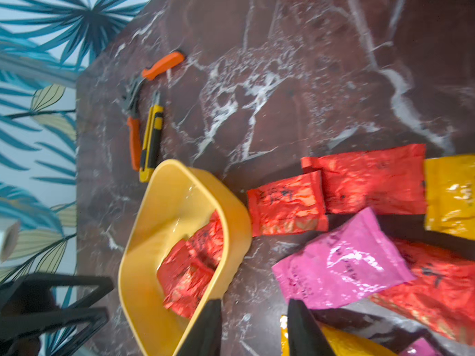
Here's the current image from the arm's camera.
If the robot turned its wrist camera as little as possible so that the orange bag @ <453, 297> just slipped out of view, would it turn left or right?
Left.
Is the orange bag @ <453, 297> closer to the image's left edge than to its right edge?
No.
